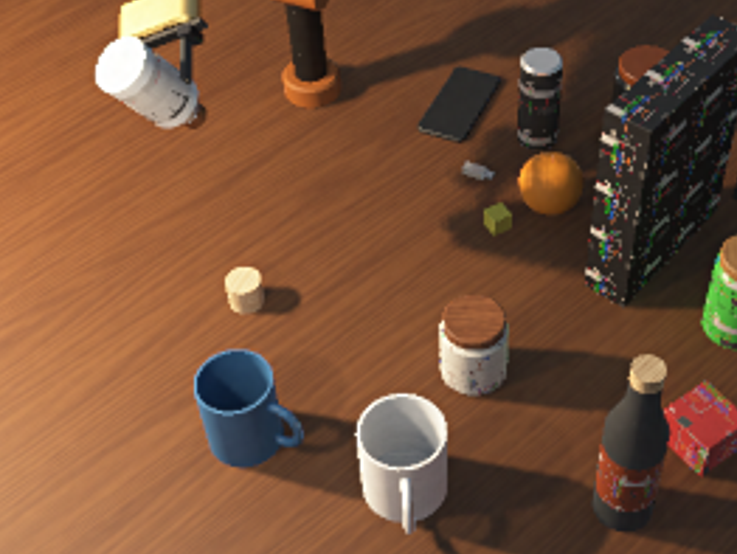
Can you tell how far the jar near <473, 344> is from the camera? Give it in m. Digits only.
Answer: 1.21
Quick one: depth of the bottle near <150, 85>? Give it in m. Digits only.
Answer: 1.19
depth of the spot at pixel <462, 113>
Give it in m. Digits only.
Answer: 1.57
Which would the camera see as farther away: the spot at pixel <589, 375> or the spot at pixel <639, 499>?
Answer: spot at pixel <589, 375>
